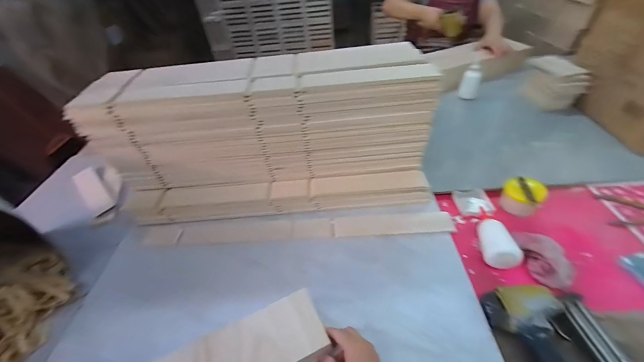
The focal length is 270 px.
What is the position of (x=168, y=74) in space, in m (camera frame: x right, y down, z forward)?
(-0.387, -0.269, 0.682)

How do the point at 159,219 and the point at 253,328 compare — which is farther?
the point at 159,219

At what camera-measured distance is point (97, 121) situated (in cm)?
55.7

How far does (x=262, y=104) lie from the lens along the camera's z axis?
1.818 ft

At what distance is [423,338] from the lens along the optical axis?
18.37 inches

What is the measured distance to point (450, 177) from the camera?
740mm

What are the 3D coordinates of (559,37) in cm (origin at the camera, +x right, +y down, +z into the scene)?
(116.5, -70.4, 132.9)

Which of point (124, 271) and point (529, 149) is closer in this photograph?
point (124, 271)

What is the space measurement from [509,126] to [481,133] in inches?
4.41

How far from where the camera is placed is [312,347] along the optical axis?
41.6 cm

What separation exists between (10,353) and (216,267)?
36.6cm

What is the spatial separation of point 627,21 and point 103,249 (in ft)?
4.872

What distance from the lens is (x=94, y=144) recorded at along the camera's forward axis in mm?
622

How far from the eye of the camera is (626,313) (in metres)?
0.486

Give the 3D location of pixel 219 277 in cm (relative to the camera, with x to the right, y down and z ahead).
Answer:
(-24.9, 23.4, 66.0)

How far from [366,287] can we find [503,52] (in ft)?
3.556

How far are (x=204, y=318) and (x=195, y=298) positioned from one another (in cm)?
5.3

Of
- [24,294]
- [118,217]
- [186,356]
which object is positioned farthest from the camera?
[118,217]

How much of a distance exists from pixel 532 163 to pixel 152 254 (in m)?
1.010

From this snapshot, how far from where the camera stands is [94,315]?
1.860 ft

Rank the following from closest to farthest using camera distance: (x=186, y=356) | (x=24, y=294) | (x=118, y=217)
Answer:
(x=186, y=356)
(x=24, y=294)
(x=118, y=217)

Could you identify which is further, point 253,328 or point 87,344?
point 87,344

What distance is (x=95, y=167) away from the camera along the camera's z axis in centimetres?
97.8
